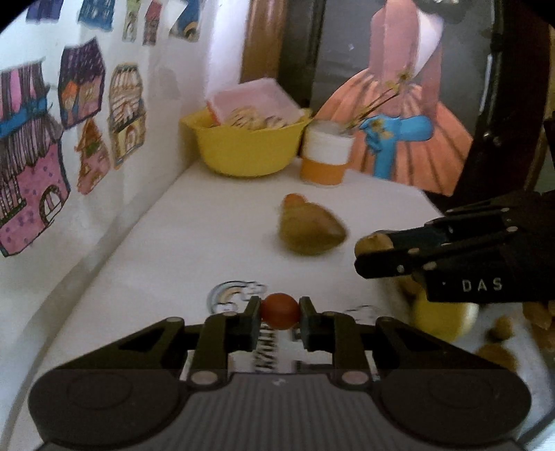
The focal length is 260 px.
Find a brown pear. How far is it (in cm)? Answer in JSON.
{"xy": [309, 230], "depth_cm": 24.4}
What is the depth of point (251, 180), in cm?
41.3
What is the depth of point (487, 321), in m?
0.20
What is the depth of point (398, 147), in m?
0.73
